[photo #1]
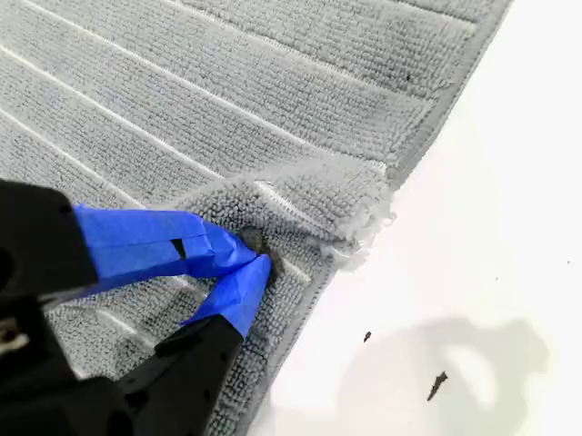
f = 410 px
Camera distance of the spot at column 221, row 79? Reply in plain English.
Approximately 6.3 inches.
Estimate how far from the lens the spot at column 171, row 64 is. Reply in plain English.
Approximately 6.6 inches.
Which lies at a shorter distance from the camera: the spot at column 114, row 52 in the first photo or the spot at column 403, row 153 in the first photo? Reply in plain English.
It looks like the spot at column 403, row 153 in the first photo is nearer.
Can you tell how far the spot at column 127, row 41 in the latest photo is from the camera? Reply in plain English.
6.9 inches, roughly.
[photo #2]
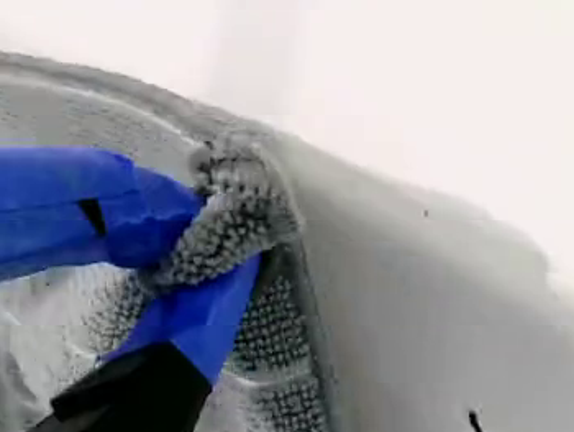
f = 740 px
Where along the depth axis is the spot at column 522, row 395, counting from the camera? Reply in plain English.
6.0 inches, roughly.
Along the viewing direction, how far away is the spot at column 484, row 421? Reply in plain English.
Looks like 6.2 inches.
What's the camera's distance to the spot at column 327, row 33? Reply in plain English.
Around 6.2 inches.
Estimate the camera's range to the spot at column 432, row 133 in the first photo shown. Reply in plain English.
Maybe 5.2 inches.
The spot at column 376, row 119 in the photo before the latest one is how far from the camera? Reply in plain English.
Looks like 5.5 inches.
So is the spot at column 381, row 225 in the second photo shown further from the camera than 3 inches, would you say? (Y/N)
Y
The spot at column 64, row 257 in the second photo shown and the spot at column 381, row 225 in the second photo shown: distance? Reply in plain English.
The distance is about 3.2 inches.
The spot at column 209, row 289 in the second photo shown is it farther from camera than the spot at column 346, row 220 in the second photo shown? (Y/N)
N
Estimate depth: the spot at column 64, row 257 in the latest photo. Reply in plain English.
Estimated at 3.7 inches.
